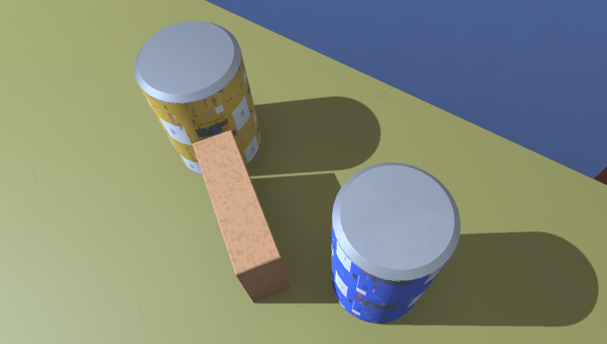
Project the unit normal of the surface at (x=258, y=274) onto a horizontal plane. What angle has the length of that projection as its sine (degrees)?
90 deg
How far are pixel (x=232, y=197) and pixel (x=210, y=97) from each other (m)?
0.067 m
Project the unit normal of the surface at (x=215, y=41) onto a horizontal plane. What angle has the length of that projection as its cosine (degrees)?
90 deg
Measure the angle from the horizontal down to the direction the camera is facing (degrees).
61 deg
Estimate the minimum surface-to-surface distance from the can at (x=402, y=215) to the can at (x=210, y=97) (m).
0.109 m
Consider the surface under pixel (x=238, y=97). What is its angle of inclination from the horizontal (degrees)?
90 deg
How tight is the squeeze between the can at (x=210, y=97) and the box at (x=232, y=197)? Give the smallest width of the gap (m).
0.008 m
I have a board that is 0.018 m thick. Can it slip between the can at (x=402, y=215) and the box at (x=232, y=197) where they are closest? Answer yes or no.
Yes
